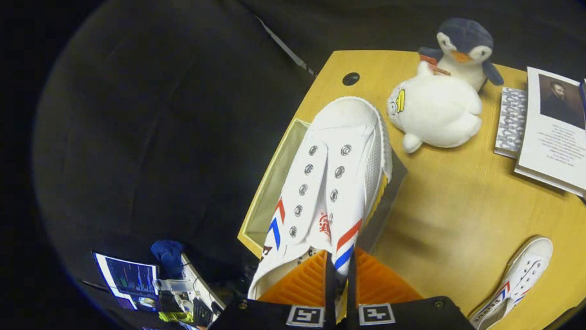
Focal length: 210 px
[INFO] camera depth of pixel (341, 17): 495 mm
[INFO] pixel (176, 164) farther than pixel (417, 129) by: 468 mm
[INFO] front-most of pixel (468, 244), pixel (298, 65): pixel (468, 244)
